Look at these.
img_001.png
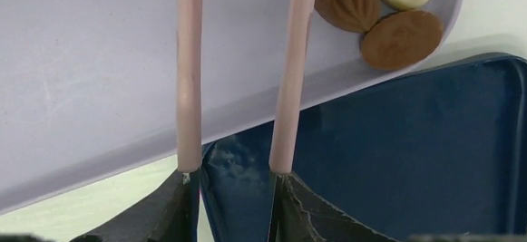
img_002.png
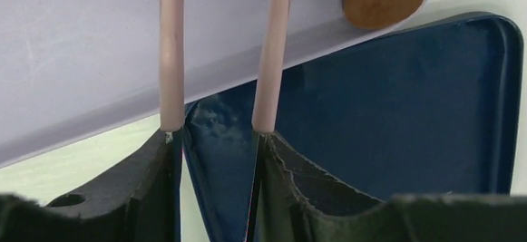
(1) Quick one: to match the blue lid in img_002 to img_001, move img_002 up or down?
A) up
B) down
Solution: B)
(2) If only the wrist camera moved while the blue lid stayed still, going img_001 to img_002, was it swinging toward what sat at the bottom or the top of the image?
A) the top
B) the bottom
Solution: B)
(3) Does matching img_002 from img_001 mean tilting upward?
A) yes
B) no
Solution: B)
